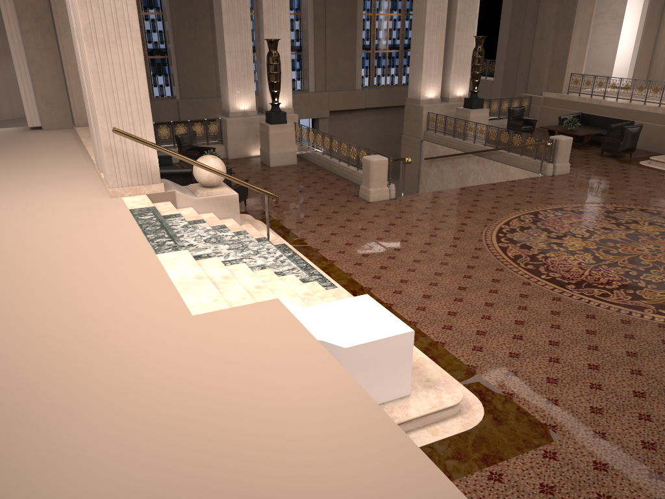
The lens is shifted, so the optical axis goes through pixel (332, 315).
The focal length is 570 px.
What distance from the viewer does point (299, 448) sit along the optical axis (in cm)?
330

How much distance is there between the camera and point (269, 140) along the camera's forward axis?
1362 centimetres

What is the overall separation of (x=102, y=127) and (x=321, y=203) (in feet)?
15.0

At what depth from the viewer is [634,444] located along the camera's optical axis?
4.80 meters

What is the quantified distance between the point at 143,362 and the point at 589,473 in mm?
3516

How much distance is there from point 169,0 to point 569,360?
60.8 feet

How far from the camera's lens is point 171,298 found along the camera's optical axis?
508 centimetres

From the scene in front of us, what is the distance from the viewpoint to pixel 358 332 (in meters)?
4.84

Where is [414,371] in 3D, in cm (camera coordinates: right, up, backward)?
(79, -54, -553)

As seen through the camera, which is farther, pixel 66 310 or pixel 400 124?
pixel 400 124

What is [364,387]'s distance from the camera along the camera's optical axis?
16.0 feet

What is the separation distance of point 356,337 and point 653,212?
845 centimetres

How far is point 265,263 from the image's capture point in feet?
23.6

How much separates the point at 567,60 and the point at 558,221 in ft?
34.0

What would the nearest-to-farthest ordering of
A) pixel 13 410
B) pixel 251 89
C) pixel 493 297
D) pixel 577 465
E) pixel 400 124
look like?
1. pixel 13 410
2. pixel 577 465
3. pixel 493 297
4. pixel 251 89
5. pixel 400 124

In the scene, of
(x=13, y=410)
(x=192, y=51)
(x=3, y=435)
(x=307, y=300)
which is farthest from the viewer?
(x=192, y=51)

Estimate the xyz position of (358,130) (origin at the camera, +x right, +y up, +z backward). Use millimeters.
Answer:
(1076, 7756, -24005)

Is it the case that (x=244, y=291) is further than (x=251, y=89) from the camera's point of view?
No

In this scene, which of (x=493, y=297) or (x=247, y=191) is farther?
(x=247, y=191)

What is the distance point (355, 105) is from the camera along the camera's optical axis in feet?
74.8

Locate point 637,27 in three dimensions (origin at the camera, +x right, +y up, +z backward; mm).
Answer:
(10338, 9747, -19400)

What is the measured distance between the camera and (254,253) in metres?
7.13

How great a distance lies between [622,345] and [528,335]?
98 cm
